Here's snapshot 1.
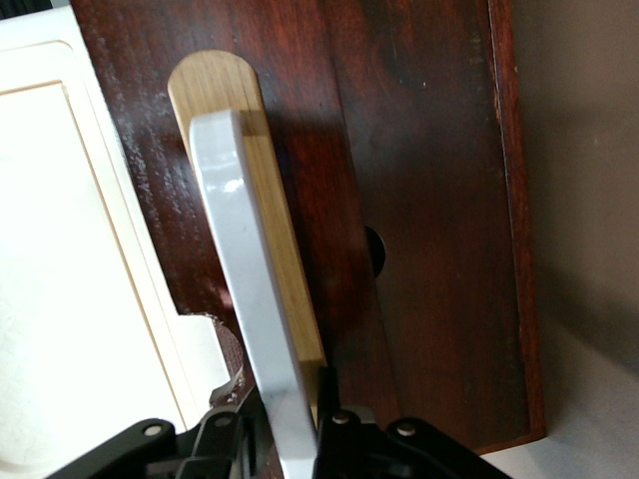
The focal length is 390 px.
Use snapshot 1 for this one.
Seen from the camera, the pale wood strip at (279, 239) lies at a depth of 5 inches.
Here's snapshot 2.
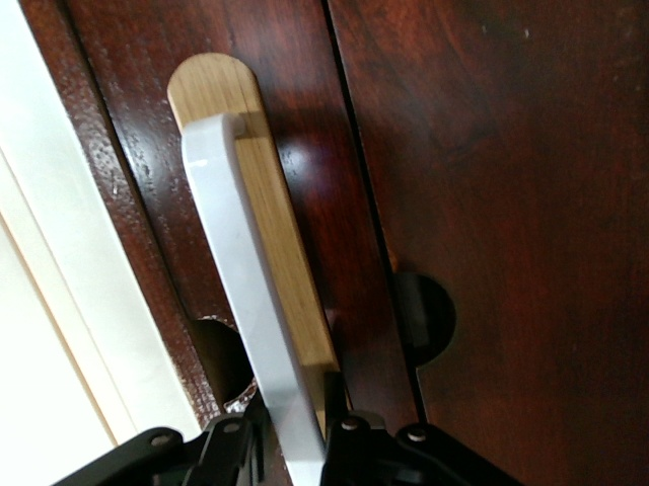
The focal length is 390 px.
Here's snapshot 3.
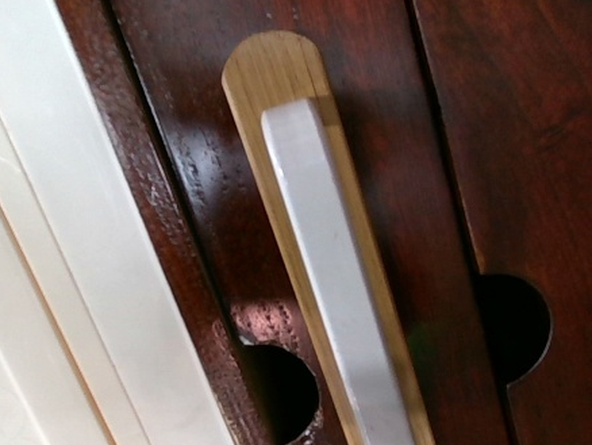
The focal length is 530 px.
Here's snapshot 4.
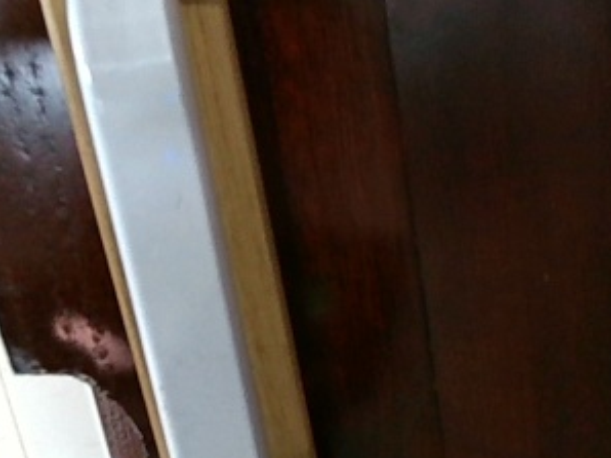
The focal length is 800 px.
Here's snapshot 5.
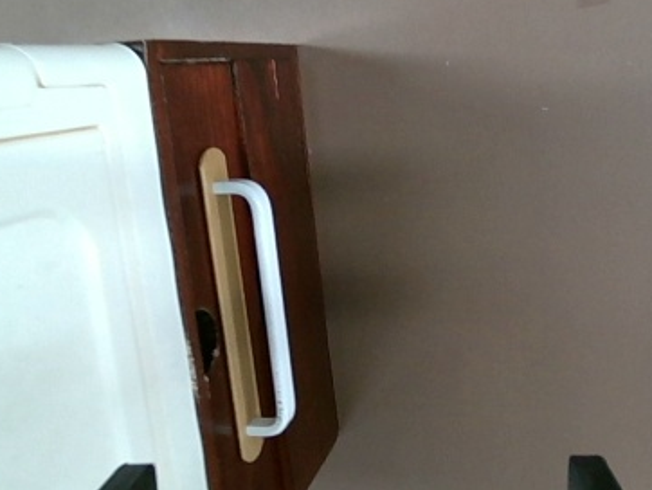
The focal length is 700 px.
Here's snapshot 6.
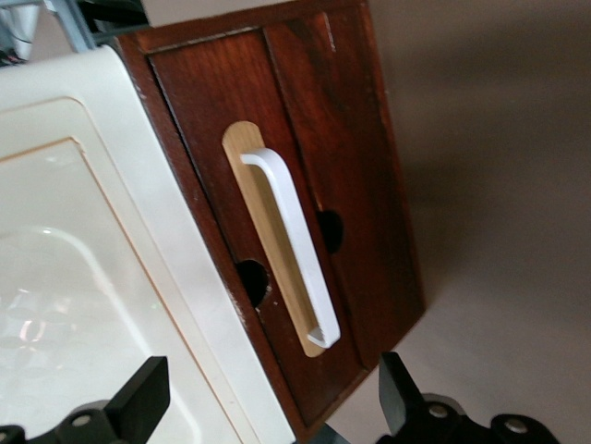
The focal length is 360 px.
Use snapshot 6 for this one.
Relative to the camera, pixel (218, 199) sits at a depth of 9 inches.
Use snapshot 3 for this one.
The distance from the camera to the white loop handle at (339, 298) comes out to 5 inches.
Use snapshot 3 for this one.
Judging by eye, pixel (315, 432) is 7 inches from the camera.
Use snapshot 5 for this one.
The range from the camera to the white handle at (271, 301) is 17 inches.
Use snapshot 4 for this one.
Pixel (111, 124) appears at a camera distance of 4 inches.
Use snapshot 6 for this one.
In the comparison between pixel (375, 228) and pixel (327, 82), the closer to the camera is pixel (327, 82).
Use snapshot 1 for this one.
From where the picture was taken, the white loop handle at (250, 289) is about 4 inches away.
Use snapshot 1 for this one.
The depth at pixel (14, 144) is 9 inches.
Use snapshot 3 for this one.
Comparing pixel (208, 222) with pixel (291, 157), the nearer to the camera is pixel (291, 157).
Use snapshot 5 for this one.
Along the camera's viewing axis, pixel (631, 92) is 19 inches out.
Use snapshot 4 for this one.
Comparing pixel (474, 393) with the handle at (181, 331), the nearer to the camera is the handle at (181, 331).
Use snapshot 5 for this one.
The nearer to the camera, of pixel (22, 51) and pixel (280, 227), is pixel (22, 51).
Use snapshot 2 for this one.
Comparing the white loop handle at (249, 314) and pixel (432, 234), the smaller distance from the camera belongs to the white loop handle at (249, 314).
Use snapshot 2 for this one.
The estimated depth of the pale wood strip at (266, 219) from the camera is 5 inches.
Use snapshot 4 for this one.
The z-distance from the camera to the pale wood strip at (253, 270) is 5 inches.
